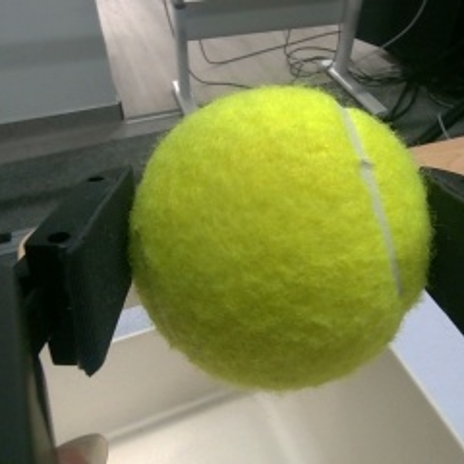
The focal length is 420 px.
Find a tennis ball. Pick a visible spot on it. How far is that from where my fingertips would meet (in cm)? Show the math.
Where the fingertips would meet: at (265, 213), depth ≈ 10.8 cm
Tennis ball: at (279, 217), depth ≈ 6.1 cm
Ahead = object depth - fingertip depth = 6.1 - 10.8 = -4.7 cm
Right of the fingertips ≈ 0.0 cm
Down from the fingertips ≈ 0.3 cm
Total distance = sqrt(ahead^2 + right^2 + down^2) = sqrt((-4.7)^2 + 0.0^2 + 0.3^2) = 4.7 cm
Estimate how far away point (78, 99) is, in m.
1.625
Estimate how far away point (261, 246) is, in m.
0.061
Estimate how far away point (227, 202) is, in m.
0.063
